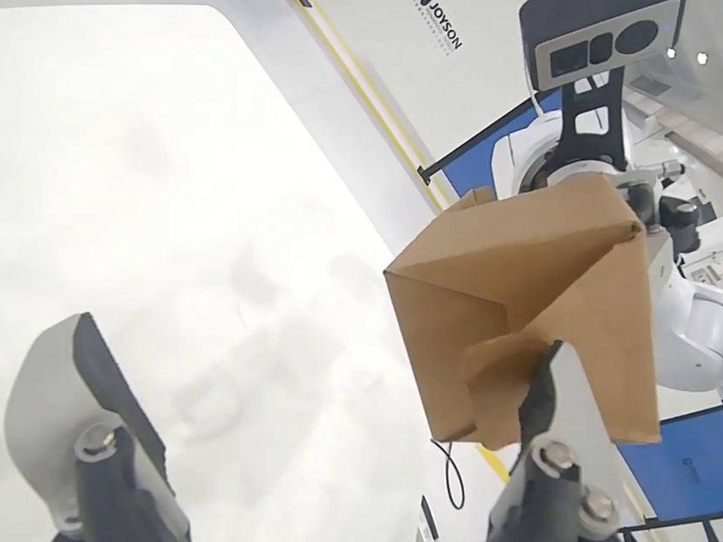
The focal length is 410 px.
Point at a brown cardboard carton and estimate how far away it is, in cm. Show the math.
Pixel: (496, 280)
Edges: (400, 327), (651, 306)
Span in the image = sqrt((651 - 400)^2 + (327 - 306)^2) = 252 px
True span ≈ 8.1 cm
Distance = focal length * true span / span in the image = 410 * 8.1 / 252 = 13.2 cm
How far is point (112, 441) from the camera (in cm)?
7.4
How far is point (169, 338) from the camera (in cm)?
29.8
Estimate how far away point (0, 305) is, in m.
0.221
